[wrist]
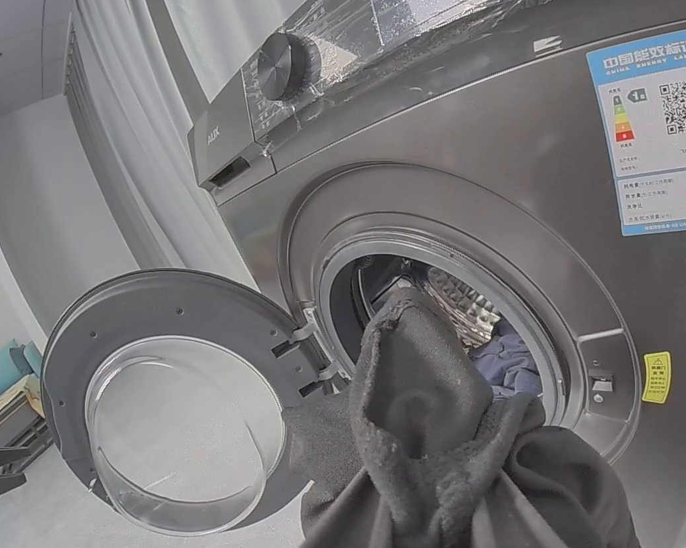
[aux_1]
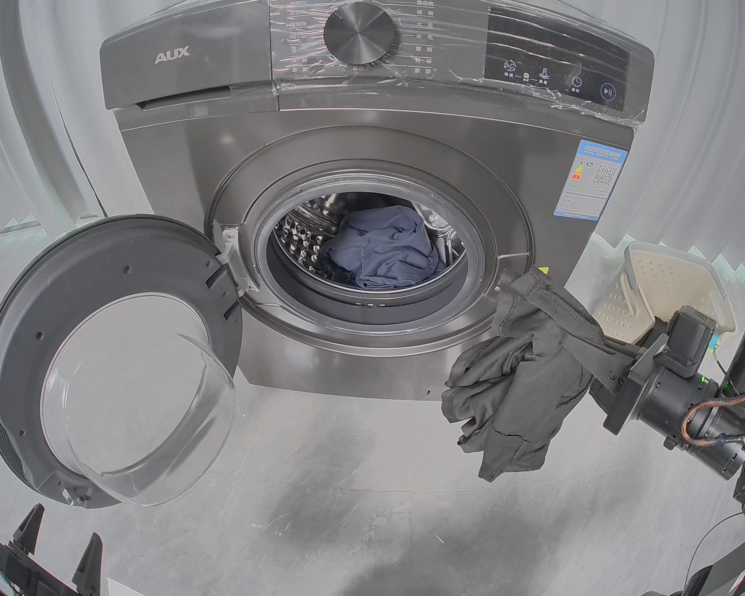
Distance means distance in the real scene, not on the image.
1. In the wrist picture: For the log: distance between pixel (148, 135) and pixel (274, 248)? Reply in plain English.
The 3D distance between pixel (148, 135) and pixel (274, 248) comes to 199.0 centimeters.
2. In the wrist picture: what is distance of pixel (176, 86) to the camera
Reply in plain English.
The camera is separated from pixel (176, 86) by 141.3 centimeters.
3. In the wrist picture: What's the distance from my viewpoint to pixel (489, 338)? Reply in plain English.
The distance between the lens and pixel (489, 338) is 63.9 centimeters.
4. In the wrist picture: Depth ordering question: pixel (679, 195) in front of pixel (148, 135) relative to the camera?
yes
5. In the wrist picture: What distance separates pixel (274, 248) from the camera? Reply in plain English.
Pixel (274, 248) appears at a camera distance of 46.4 centimeters.
